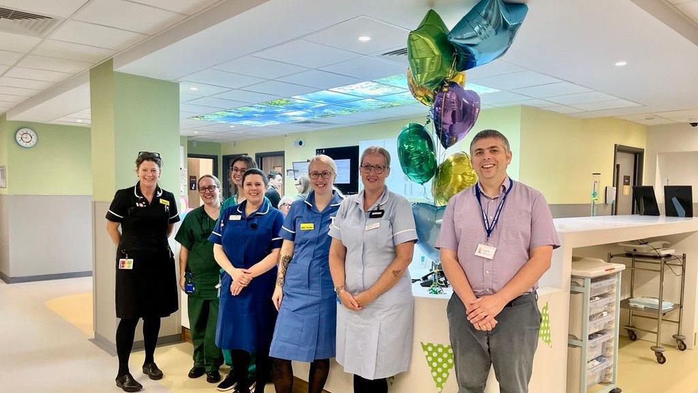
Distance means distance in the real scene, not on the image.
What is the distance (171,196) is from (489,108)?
433 cm

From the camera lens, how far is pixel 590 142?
713 cm

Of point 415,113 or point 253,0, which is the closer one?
point 253,0

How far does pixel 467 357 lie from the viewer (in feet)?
6.81

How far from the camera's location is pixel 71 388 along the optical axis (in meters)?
3.30

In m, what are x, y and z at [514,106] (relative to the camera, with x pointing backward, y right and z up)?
(-5.98, 2.06, 1.12)

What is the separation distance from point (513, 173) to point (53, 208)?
6570 mm

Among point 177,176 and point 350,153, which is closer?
point 177,176

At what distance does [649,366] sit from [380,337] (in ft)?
9.54

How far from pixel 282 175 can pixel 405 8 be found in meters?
7.42

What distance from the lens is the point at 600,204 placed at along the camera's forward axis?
7383 millimetres

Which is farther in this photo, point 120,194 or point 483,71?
point 483,71

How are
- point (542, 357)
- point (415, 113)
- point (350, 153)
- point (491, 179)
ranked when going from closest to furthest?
point (491, 179), point (542, 357), point (415, 113), point (350, 153)

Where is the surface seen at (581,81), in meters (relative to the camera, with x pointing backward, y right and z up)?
(-4.50, 2.17, 1.07)

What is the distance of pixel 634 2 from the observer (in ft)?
8.66

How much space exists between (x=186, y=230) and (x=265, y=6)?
5.40 ft

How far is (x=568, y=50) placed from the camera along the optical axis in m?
3.50

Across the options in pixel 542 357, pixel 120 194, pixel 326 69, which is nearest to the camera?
pixel 542 357

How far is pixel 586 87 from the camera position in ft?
15.7

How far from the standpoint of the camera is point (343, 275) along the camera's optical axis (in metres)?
2.43

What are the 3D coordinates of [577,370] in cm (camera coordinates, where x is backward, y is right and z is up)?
(-285, 135, -103)

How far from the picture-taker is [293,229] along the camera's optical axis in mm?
2699

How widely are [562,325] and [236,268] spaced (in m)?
1.91
